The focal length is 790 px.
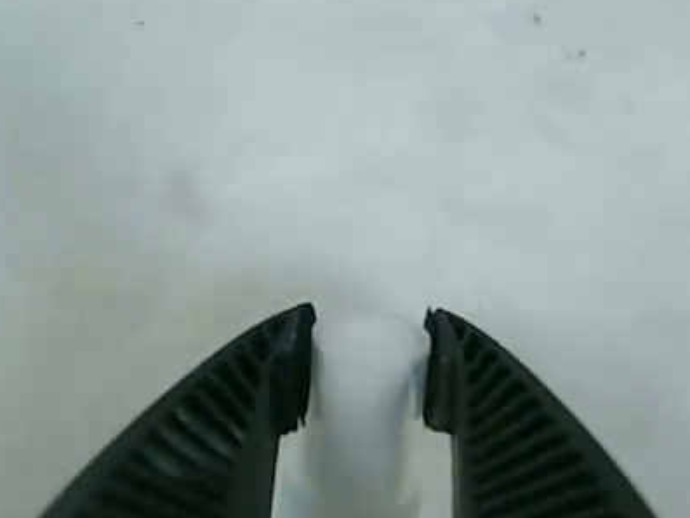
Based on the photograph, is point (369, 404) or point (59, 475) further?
point (59, 475)

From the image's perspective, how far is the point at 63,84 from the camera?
0.145m

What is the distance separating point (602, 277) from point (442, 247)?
3.2 cm

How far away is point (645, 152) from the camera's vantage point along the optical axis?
0.142m

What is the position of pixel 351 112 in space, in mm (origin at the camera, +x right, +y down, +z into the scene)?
(1, -27, 144)

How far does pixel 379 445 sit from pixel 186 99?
0.071m

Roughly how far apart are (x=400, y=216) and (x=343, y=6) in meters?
0.042

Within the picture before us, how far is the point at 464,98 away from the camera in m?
0.142

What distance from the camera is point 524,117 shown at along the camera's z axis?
142 millimetres

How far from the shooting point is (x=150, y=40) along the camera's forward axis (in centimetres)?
13.9

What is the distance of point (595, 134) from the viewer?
14.2 centimetres

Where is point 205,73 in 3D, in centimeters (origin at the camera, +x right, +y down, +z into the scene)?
(-2.5, -3.3, 14.2)

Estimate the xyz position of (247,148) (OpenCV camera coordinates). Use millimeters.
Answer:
(-18, -21, 148)

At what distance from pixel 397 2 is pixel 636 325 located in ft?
0.267

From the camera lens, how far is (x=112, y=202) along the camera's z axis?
0.156 m

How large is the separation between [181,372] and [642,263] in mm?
101

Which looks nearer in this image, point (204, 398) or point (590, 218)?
point (204, 398)

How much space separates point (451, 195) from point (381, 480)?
5.5 centimetres

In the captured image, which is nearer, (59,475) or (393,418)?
(393,418)

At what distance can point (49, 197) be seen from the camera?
15.7cm

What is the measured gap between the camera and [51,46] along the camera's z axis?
0.141 m
